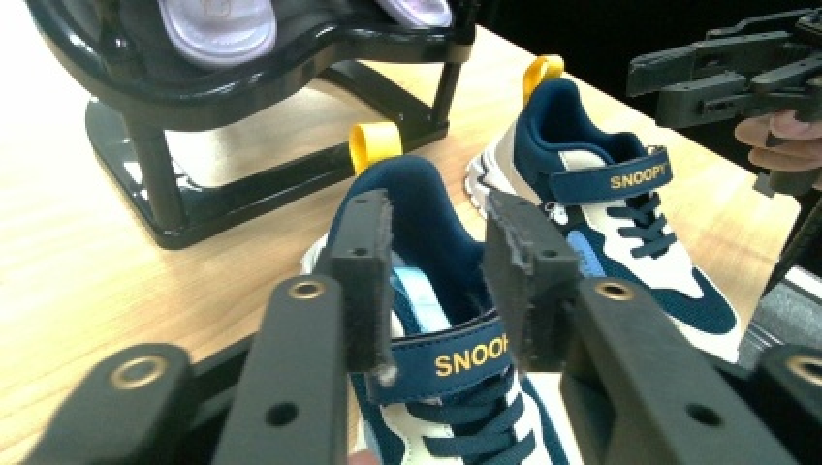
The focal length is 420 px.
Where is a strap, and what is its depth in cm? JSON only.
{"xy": [623, 179], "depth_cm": 24.2}
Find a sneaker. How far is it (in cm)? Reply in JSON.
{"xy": [586, 171], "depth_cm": 24.7}
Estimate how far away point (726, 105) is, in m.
0.234
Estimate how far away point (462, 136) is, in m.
0.411
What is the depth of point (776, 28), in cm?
25.2
